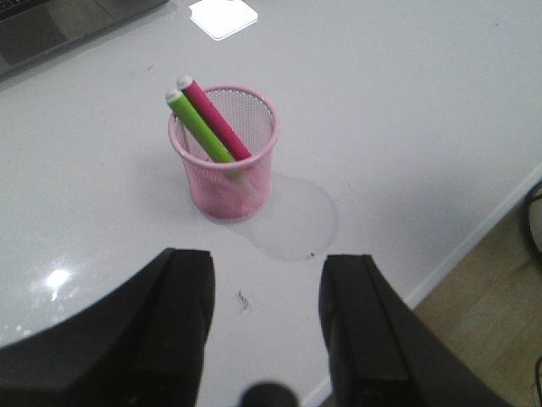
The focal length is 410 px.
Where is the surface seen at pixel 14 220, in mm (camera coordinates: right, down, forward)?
(-241, 33, 392)

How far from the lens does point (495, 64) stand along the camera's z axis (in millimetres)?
518

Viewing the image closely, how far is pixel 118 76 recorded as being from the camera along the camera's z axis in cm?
49.2

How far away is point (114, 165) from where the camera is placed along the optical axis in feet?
1.401

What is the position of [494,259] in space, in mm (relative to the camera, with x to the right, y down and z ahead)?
(632, 213, 1190)

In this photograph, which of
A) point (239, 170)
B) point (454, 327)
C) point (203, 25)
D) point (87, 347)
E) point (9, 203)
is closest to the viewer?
point (87, 347)

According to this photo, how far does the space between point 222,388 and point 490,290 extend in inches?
41.23

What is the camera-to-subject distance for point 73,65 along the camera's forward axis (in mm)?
499

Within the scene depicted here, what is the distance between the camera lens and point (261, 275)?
0.370m

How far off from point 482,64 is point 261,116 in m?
0.326

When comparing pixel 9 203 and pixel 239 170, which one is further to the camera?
pixel 9 203

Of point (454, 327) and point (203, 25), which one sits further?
point (454, 327)

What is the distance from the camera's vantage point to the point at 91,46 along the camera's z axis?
20.34 inches

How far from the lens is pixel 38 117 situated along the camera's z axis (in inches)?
17.99

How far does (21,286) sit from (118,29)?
33.5 centimetres

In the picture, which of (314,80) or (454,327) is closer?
(314,80)

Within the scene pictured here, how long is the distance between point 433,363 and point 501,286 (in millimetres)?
1260

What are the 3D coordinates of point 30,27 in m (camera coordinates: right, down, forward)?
(-0.299, -0.194, 0.518)

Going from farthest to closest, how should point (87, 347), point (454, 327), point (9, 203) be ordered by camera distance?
point (454, 327) > point (9, 203) > point (87, 347)

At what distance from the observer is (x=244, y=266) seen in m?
0.374

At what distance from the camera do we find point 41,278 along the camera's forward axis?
0.364 m

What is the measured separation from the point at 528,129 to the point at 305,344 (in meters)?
0.345

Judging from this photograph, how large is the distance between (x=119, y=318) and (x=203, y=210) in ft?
1.049
